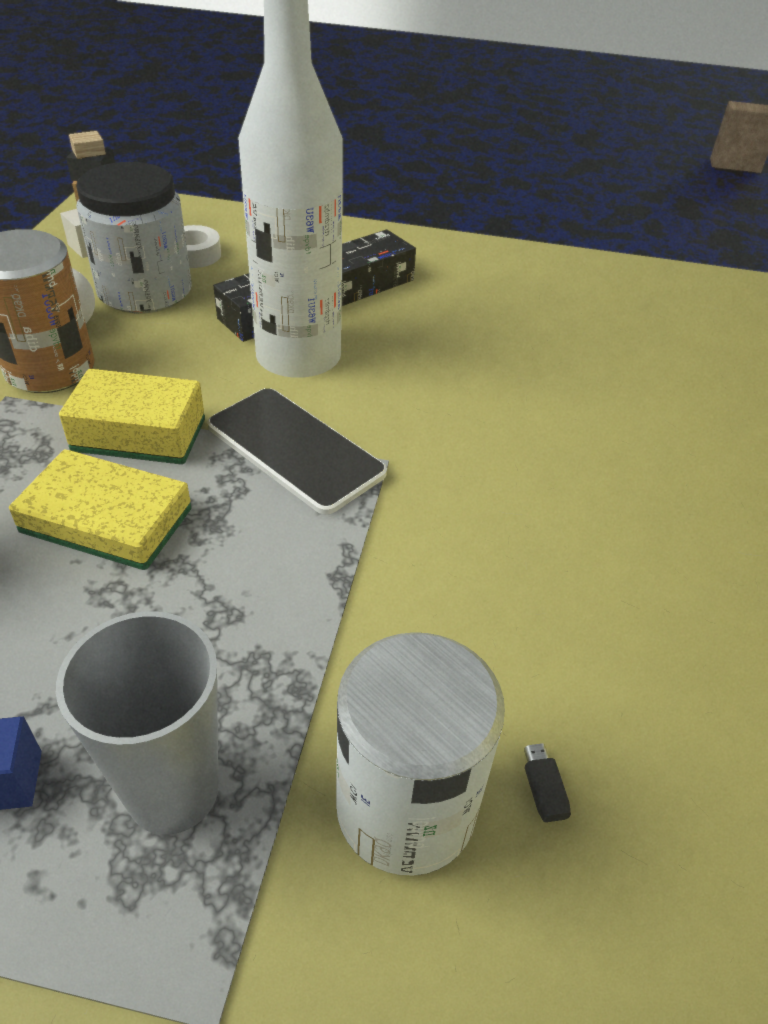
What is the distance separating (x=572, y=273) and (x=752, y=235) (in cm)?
236.7

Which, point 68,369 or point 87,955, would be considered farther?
point 68,369

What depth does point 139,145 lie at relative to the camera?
314.8 cm

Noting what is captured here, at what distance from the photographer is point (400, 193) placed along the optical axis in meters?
2.946

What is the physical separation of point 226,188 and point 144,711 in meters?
2.830

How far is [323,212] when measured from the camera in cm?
60.7

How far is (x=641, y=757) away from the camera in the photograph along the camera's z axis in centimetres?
46.1

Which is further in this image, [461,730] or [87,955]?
[87,955]

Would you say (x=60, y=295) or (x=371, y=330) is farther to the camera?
(x=371, y=330)

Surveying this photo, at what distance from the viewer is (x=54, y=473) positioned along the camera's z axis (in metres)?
0.563

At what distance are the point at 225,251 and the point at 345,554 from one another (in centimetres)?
44.6

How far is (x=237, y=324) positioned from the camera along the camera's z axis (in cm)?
72.9

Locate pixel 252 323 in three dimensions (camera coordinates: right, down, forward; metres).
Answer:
(-0.118, -0.169, 0.729)

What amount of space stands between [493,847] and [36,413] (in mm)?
476

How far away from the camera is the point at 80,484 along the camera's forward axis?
0.557m

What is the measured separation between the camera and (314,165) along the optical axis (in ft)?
1.898

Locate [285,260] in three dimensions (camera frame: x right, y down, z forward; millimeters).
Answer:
(-76, -193, 625)
